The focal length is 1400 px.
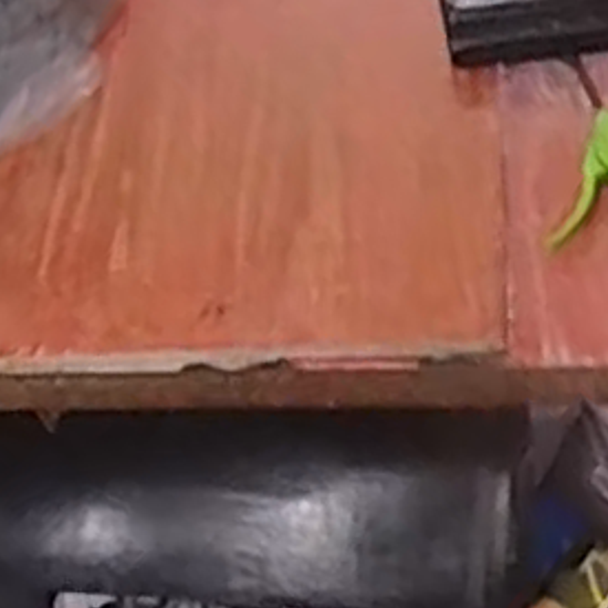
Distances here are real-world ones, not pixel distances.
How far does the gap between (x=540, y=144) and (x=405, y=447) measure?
42.9 centimetres

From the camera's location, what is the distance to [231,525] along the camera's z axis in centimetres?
135.6

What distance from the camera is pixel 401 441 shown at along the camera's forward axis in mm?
1329

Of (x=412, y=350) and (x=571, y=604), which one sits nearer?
(x=412, y=350)

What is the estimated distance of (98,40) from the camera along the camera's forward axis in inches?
43.93

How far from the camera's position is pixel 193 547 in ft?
4.47

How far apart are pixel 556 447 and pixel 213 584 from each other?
353 mm

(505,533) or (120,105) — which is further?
(505,533)

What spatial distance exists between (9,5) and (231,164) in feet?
0.67

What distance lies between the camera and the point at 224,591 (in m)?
1.36

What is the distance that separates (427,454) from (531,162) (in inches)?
16.78

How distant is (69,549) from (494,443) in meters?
0.42

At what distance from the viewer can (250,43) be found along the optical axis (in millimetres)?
1103

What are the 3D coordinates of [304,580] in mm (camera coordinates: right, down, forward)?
(0, 266, 1353)

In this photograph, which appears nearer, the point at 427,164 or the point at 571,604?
the point at 427,164

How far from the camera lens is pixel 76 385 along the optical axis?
0.93 m

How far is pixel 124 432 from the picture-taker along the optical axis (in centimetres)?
132.5

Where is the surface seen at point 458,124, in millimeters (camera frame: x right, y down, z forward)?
(111, -129, 1012)

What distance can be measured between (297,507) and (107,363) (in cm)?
47.1

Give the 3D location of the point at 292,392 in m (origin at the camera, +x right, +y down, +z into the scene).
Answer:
(-0.007, 0.058, 0.916)

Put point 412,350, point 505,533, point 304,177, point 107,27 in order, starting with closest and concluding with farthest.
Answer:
1. point 412,350
2. point 304,177
3. point 107,27
4. point 505,533

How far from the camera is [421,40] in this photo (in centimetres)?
105.3

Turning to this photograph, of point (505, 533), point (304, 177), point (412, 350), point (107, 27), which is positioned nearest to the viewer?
point (412, 350)
